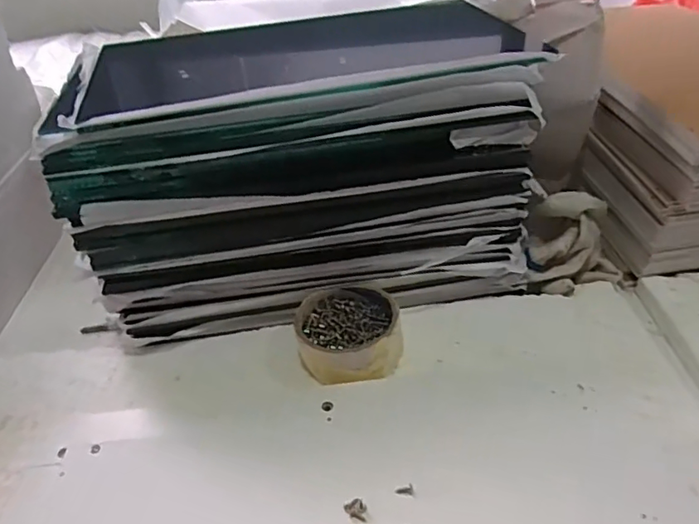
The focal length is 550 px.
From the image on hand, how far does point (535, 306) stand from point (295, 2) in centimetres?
54.2

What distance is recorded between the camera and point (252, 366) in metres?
0.453

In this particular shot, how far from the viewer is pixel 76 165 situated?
0.379 metres

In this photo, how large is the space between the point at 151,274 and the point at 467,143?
0.274 m

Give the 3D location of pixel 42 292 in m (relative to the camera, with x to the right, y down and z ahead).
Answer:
(-0.327, 0.032, 0.587)

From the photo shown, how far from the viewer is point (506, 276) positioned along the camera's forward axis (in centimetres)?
49.9

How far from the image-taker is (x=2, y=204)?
54.2 cm

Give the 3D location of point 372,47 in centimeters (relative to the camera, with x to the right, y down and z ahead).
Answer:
(3.0, -27.9, 71.5)

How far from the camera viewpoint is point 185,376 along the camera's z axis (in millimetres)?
453

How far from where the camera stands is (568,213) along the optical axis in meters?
0.503

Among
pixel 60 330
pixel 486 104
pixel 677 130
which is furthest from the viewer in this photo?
pixel 60 330

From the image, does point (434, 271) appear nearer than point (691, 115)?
Yes

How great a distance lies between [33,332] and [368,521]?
1.249ft

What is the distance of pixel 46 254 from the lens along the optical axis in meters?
0.617

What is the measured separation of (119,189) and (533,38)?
1.252 ft

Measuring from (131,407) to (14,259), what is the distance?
0.246 metres

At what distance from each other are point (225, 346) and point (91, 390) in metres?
0.110

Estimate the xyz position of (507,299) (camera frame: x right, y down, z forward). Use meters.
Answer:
(0.145, 0.035, 0.504)

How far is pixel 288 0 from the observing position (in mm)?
775

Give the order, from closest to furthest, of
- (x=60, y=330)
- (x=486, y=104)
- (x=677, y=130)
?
(x=486, y=104), (x=677, y=130), (x=60, y=330)

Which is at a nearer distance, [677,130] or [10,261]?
[677,130]

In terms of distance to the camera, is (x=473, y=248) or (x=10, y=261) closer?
(x=473, y=248)

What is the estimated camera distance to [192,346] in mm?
481
